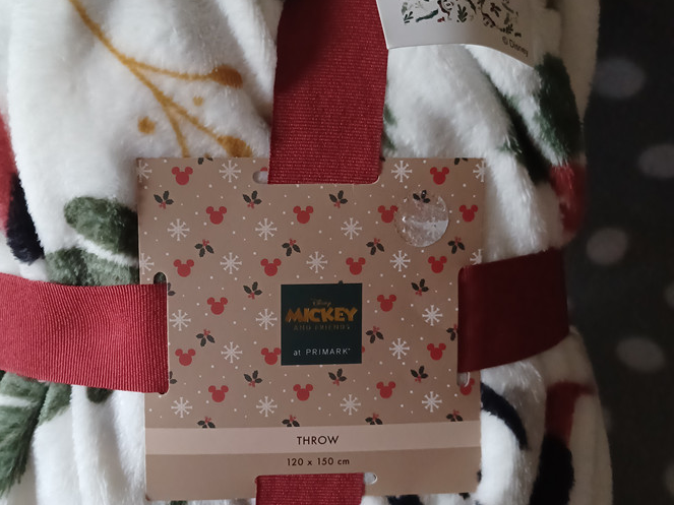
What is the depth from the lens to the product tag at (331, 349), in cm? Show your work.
Edges: (139, 254), (482, 254)
Physical size parallel to the image plane ≈ 12.8 cm
Size in the image = 482 - 139 = 343 px
Focal length ≈ 750 px
Depth = focal length * physical size / size in the image = 750 * 12.8 / 343 = 28.0 cm
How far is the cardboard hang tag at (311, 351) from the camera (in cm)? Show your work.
Edges: (140, 259), (481, 259)
Physical size parallel to the image plane ≈ 12.8 cm
Size in the image = 481 - 140 = 341 px
Depth = focal length * physical size / size in the image = 750 * 12.8 / 341 = 28.2 cm
